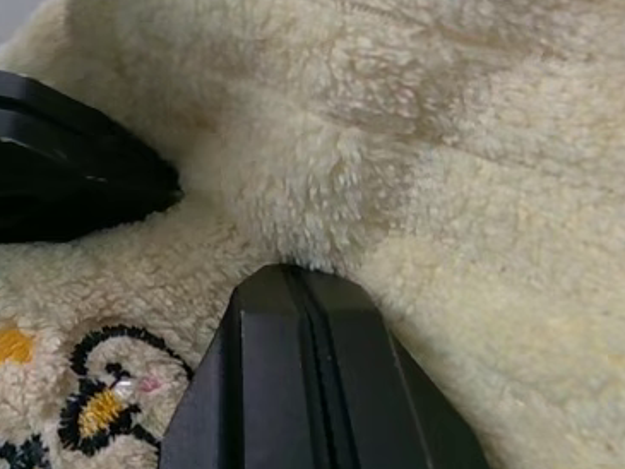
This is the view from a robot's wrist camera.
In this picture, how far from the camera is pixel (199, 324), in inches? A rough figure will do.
Close to 4 in.

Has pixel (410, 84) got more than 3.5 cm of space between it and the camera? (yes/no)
Yes

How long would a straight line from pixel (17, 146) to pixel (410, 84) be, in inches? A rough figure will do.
~2 in

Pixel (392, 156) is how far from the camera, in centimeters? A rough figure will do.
The camera is 9 cm from pixel (392, 156).

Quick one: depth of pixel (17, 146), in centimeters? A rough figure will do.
Maybe 10 cm.

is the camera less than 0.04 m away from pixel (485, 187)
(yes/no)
No

